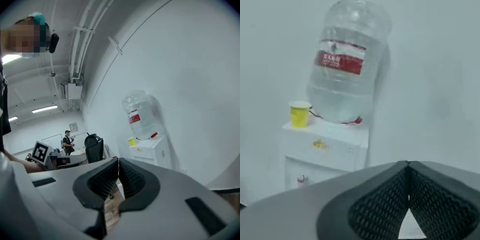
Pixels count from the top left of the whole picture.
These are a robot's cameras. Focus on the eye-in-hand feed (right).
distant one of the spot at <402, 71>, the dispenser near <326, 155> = the spot at <402, 71>
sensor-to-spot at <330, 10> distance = 52.5cm
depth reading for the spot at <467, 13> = 64.0cm
